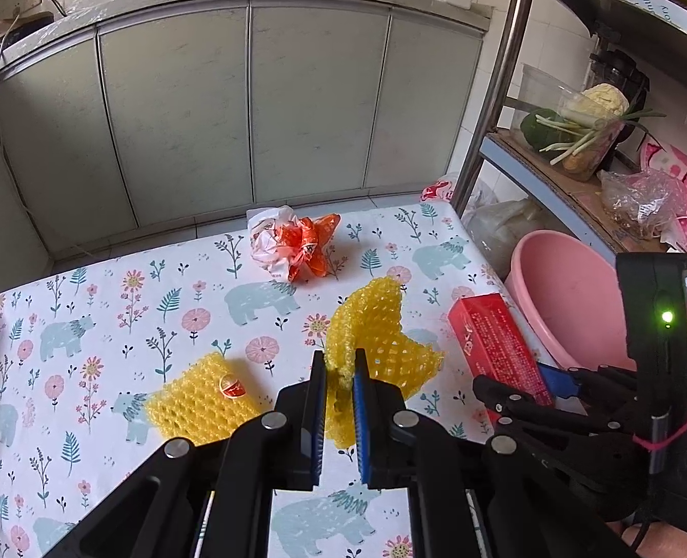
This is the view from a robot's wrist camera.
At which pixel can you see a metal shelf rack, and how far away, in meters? (490, 102), 0.478 m
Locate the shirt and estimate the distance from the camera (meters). Not in view.
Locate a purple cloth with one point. No purple cloth visible.
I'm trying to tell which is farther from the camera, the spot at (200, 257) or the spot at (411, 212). The spot at (411, 212).
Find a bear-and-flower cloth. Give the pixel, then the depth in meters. (137, 291), 0.224 m
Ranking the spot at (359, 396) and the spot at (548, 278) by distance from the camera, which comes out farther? The spot at (548, 278).
